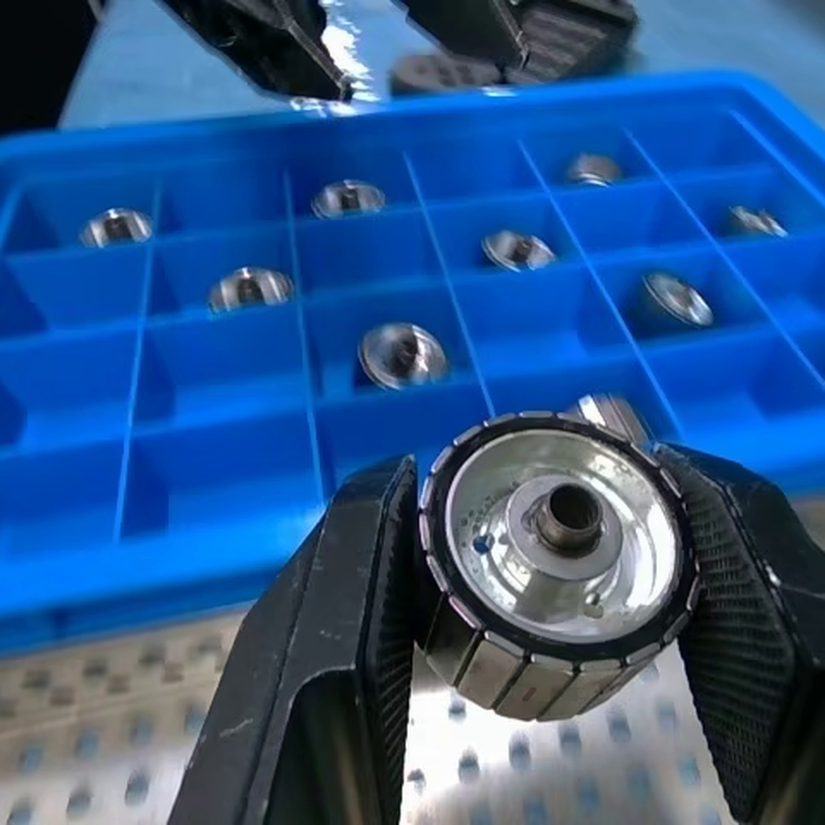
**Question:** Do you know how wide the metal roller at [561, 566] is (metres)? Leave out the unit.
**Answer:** 0.032

